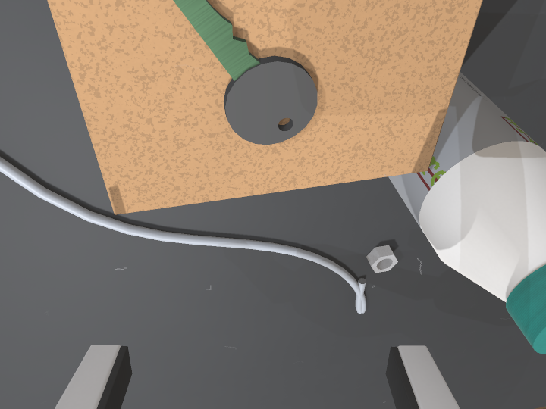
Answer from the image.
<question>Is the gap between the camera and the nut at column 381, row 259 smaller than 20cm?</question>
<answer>No.</answer>
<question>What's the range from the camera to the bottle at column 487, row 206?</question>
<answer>Approximately 13.4cm.</answer>
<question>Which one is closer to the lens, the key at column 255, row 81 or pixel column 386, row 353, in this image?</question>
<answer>The key at column 255, row 81.</answer>
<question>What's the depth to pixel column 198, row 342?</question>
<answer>Approximately 32.3cm.</answer>
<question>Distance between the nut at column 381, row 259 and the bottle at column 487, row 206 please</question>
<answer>Approximately 15.8cm.</answer>
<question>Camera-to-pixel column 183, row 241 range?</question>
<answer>Approximately 24.2cm.</answer>
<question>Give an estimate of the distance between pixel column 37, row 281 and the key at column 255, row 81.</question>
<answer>Approximately 19.7cm.</answer>
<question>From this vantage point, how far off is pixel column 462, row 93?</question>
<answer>Approximately 16.3cm.</answer>
